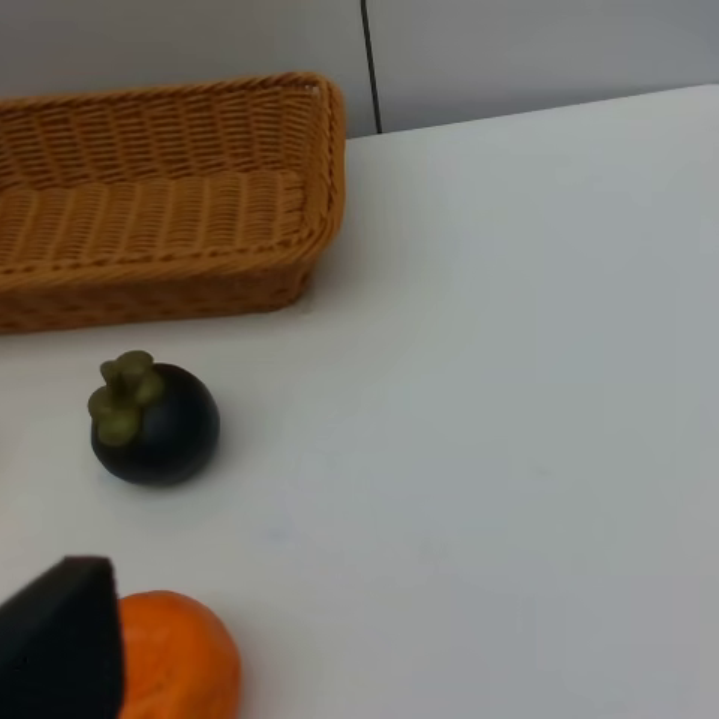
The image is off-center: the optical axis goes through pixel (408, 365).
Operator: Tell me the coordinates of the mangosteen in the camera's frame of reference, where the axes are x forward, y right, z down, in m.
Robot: (0.443, -0.125, 0.023)
